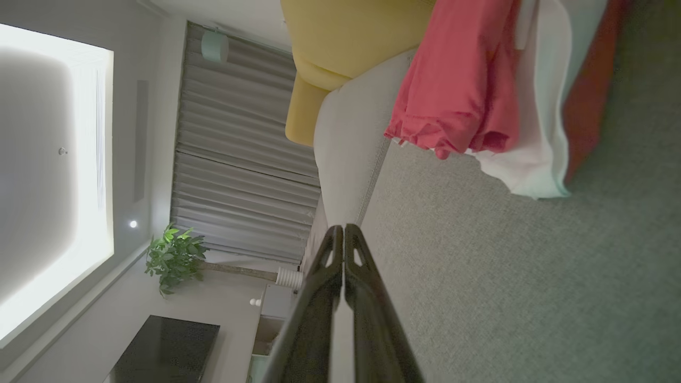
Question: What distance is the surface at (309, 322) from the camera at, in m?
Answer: 0.066

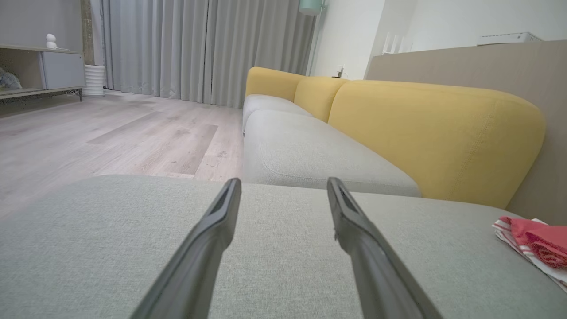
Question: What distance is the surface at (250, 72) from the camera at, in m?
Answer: 2.689

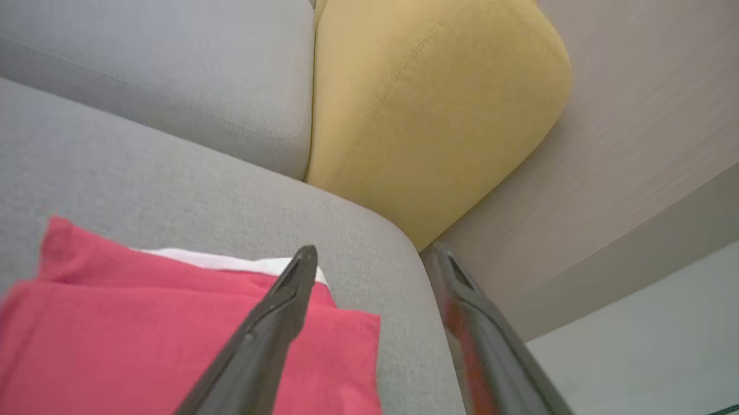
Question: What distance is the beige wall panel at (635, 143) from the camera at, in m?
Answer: 0.367

